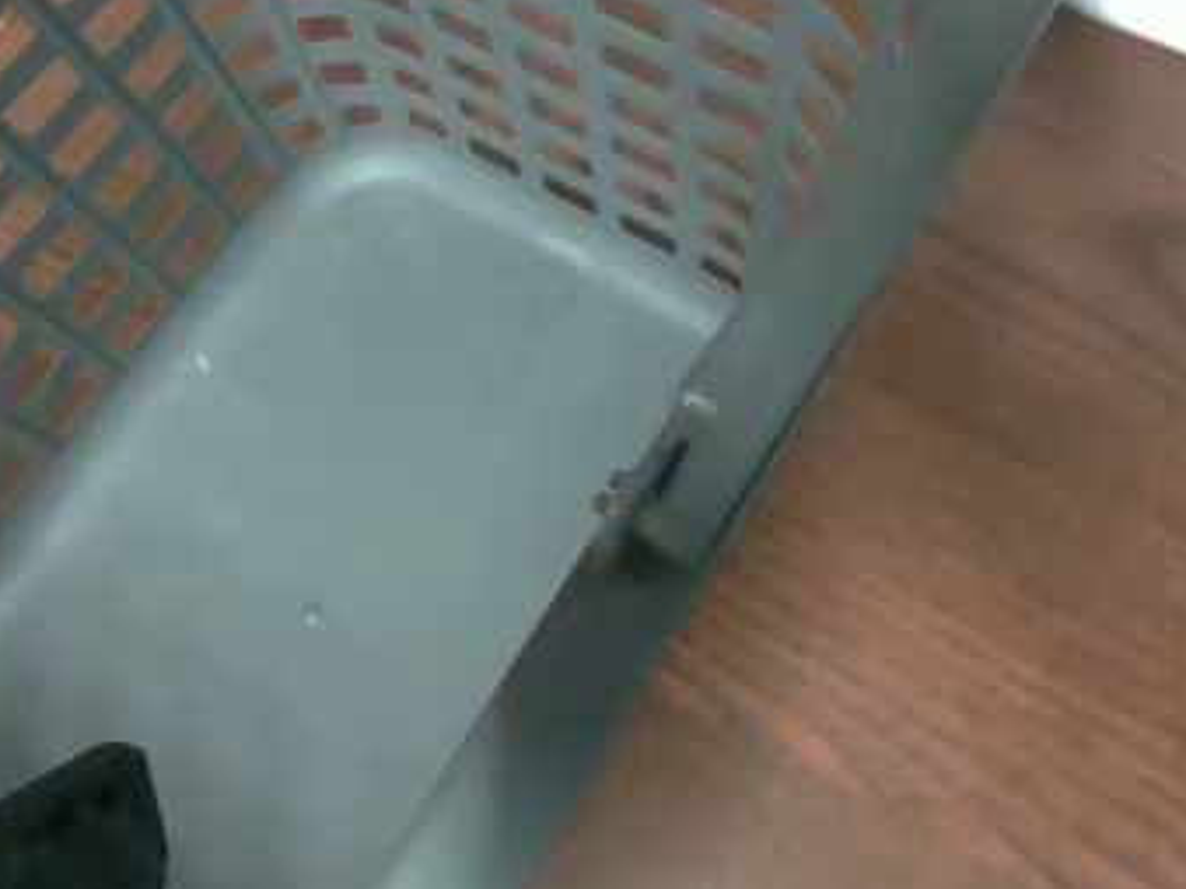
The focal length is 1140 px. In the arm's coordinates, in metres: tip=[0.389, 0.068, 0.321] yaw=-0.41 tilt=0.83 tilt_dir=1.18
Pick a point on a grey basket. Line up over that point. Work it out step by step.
Grey basket: at (365, 127)
Spot straight below the gripper: (719, 854)
Error right in the picture ≈ -0.143 m
Error up in the picture ≈ 0.273 m
Picture right, in the arm's axes = (cos(yaw), sin(yaw)) = (cos(-0.41), sin(-0.41)) = (0.917, -0.399)
Picture up, in the arm's axes = (-sin(yaw), cos(yaw)) = (0.399, 0.917)
Move = error right · picture right + error up · picture up = -0.143 · (0.917, -0.399) + 0.273 · (0.399, 0.917) = (-0.022, 0.307) m
Goal = tip + move = (0.389, 0.068) + (-0.022, 0.307) = (0.367, 0.375) m
Length of the move = √((-0.022)² + 0.307²) = 0.308 m
Already lined up (within 0.02 m)? 0.308 ≥ 0.02, so no
